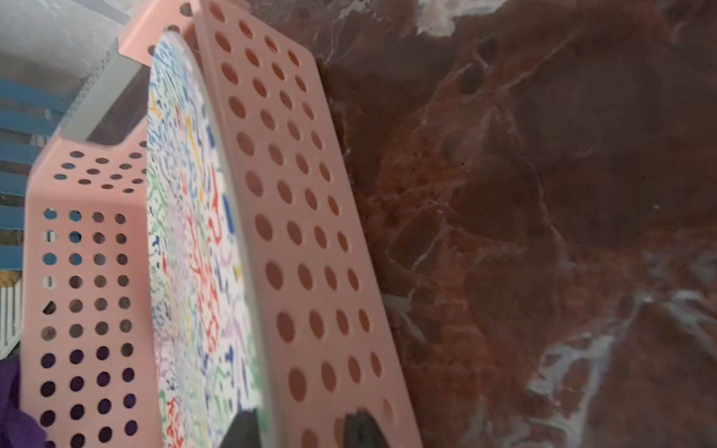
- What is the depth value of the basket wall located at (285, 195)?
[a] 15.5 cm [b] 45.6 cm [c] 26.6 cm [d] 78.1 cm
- [a] 15.5 cm
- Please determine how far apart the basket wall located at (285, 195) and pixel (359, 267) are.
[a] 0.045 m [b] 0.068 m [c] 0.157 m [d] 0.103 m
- [a] 0.045 m
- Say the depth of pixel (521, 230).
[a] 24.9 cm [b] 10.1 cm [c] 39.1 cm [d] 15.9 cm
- [d] 15.9 cm
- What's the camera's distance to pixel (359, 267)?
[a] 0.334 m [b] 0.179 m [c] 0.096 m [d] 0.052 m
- [b] 0.179 m
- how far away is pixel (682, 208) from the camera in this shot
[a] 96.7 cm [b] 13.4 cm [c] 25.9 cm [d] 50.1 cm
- [b] 13.4 cm
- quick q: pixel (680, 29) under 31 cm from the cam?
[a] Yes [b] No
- [a] Yes
